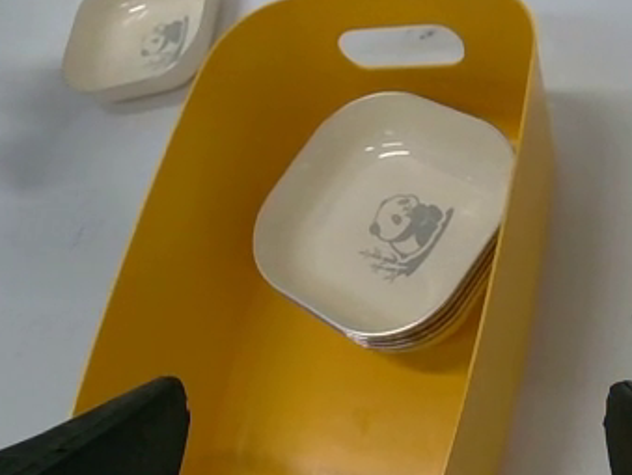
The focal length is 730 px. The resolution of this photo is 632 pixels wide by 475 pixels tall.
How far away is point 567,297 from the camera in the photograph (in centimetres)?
40.7

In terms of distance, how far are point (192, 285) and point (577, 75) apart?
28.0cm

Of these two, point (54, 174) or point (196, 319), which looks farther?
point (54, 174)

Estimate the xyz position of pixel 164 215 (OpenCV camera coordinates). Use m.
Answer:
(-0.084, -0.012, 0.435)

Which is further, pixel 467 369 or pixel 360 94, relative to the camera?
pixel 360 94

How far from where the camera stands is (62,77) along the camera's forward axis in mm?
736

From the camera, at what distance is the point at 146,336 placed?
1.382 ft

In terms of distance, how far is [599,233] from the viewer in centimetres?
41.5

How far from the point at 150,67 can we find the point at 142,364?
34.2 centimetres

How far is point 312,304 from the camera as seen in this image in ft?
1.367

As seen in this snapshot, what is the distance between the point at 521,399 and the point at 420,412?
0.195 ft

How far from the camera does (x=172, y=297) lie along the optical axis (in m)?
0.438

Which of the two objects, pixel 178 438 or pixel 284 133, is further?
pixel 284 133

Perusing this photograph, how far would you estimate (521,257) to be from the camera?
1.174 feet

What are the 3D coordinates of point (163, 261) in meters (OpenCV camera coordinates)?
(-0.086, 0.015, 0.433)

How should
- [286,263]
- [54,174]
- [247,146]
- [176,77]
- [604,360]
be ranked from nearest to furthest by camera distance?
[604,360]
[286,263]
[247,146]
[176,77]
[54,174]

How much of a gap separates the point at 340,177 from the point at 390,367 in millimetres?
124

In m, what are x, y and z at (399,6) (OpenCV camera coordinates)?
(0.048, -0.130, 0.424)

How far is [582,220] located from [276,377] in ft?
0.703

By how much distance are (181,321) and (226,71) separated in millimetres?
153

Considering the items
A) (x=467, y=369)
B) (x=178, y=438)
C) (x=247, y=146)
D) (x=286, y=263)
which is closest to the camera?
(x=178, y=438)

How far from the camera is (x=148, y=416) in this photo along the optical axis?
0.133 m

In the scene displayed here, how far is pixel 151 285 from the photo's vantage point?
0.427m
